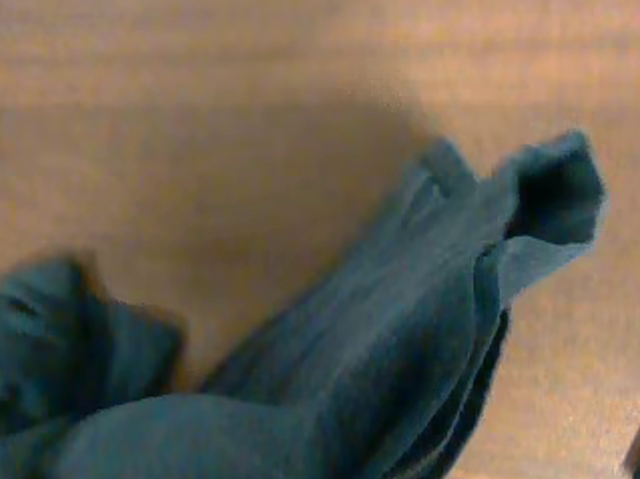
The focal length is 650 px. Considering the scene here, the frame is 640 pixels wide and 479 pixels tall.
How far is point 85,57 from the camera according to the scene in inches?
21.47

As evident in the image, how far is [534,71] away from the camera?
441mm

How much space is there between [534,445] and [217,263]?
0.245m

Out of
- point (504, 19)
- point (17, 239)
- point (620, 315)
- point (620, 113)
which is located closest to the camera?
point (620, 315)

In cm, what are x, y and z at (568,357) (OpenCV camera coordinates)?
(15.3, 7.3, 39.2)

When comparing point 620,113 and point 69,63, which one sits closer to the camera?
point 620,113

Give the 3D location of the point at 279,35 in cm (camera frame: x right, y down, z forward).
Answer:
(-3.0, -15.3, 50.0)

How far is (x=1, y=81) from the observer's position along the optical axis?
0.563 metres

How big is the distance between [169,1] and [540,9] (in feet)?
0.938

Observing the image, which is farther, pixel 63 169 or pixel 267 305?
pixel 63 169

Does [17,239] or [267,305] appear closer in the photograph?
[267,305]

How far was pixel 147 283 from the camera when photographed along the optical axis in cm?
48.2

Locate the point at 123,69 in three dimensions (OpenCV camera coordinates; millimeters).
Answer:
(-157, -136, 532)

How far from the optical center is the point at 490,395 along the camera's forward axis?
1.311ft

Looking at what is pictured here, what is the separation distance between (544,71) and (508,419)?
231 millimetres

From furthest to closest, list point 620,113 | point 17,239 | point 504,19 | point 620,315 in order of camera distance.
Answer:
point 17,239 → point 504,19 → point 620,113 → point 620,315

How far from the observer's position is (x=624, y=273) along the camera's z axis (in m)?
0.395

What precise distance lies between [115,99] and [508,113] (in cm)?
30.3

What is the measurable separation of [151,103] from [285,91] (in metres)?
0.110

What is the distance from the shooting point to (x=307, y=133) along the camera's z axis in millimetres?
475

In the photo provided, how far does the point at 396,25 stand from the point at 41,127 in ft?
0.973

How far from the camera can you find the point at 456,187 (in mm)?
430

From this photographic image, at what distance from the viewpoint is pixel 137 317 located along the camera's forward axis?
0.472m
